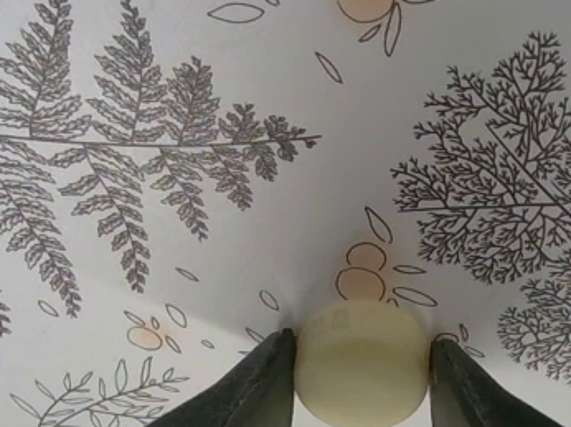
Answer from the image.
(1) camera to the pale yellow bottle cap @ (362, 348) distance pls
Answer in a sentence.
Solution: The pale yellow bottle cap @ (362, 348) lies at roughly 139 mm from the camera.
